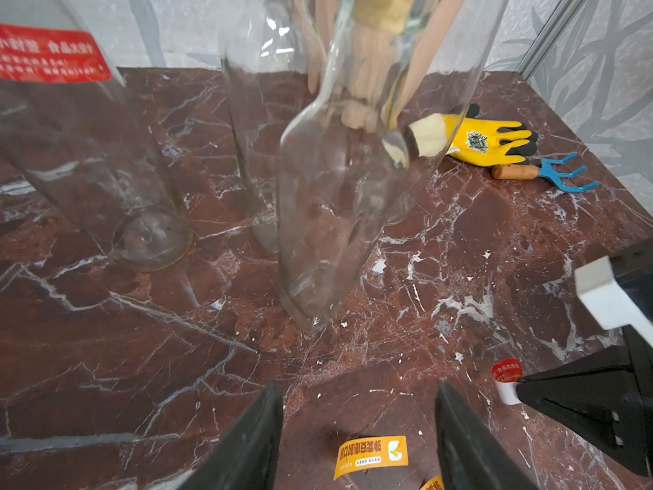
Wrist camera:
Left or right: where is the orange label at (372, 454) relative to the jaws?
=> right
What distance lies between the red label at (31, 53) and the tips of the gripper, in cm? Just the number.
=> 19.4
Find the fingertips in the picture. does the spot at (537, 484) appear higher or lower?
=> lower
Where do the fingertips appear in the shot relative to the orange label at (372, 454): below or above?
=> above
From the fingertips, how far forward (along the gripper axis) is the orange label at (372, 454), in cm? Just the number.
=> 7.0
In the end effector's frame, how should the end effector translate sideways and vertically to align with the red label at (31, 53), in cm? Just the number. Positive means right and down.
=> (-14.3, -10.3)
